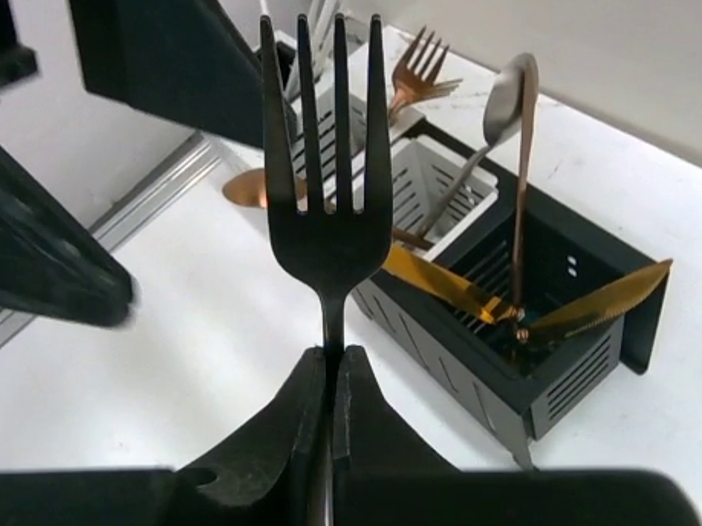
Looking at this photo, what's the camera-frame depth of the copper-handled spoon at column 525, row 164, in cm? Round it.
The camera is 33 cm from the copper-handled spoon at column 525, row 164.

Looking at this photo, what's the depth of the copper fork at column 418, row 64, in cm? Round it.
The camera is 40 cm from the copper fork at column 418, row 64.

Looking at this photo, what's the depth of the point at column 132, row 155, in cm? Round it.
The camera is 74 cm from the point at column 132, row 155.

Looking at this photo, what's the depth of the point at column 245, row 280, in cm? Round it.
The camera is 55 cm from the point at column 245, row 280.

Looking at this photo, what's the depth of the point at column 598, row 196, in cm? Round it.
The camera is 48 cm from the point at column 598, row 196.

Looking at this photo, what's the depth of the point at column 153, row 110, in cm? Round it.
The camera is 19 cm from the point at column 153, row 110.

